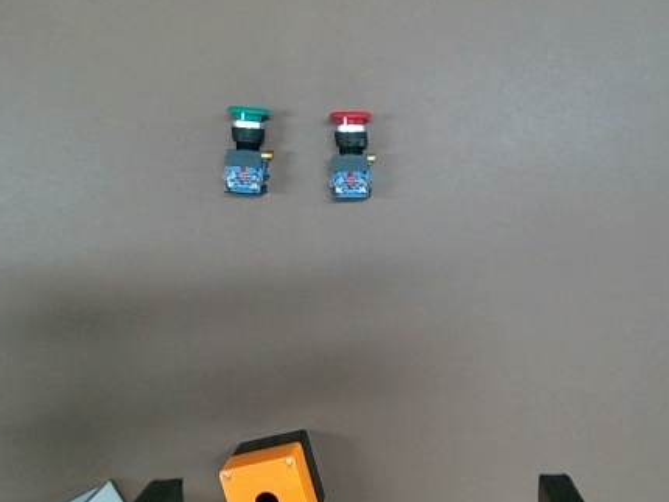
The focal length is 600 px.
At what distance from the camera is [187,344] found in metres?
0.613

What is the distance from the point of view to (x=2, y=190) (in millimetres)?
621

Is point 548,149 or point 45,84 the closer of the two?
point 548,149

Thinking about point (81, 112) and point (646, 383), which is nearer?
point (646, 383)

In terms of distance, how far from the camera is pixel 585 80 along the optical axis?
0.531 metres

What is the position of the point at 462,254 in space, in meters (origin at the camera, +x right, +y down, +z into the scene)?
(0.123, 0.003, 0.565)

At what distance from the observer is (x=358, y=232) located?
1.892 ft

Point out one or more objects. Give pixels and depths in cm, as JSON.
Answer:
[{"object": "orange box", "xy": [273, 490], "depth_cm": 55.2}]

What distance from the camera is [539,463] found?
576 millimetres

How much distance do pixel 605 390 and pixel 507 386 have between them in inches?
3.78

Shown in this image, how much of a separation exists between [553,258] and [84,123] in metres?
0.463

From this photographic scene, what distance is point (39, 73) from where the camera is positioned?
0.603m

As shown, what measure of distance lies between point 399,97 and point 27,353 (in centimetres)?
44.9

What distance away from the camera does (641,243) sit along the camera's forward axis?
539 millimetres

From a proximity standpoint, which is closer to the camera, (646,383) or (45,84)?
(646,383)

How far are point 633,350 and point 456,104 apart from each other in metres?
0.291

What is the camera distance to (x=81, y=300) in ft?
2.044

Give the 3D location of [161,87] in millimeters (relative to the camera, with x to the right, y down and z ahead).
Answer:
(-160, -153, 588)
